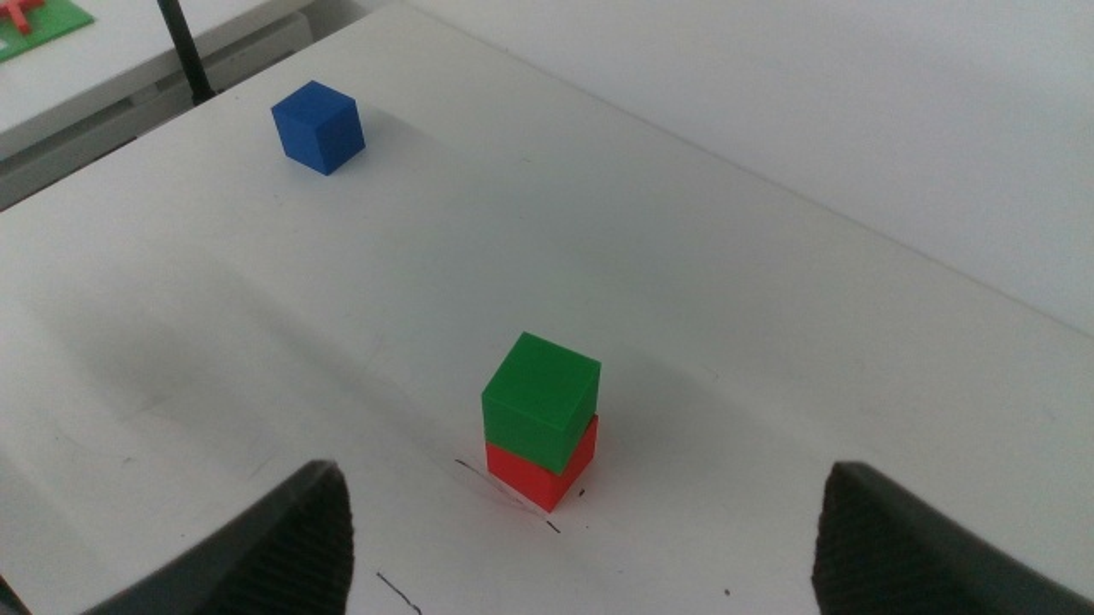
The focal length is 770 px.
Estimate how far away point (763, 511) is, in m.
0.481
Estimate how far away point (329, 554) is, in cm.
10.6
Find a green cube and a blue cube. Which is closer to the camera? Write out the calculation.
Green cube: at (544, 383), depth ~ 41.9 cm
Blue cube: at (317, 120), depth ~ 64.0 cm
Compare the depths: 41.9 < 64.0
Closer to the camera: green cube
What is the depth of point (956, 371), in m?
0.552
